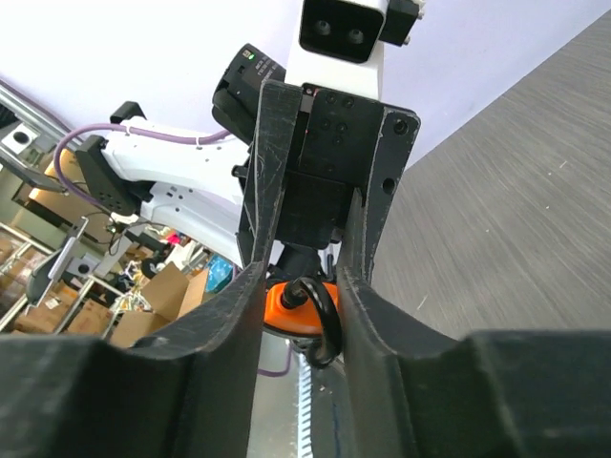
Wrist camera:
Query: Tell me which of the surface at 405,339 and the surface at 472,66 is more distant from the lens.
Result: surface at 472,66
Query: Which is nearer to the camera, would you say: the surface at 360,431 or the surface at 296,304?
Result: surface at 360,431
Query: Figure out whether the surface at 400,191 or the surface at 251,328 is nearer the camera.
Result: surface at 251,328
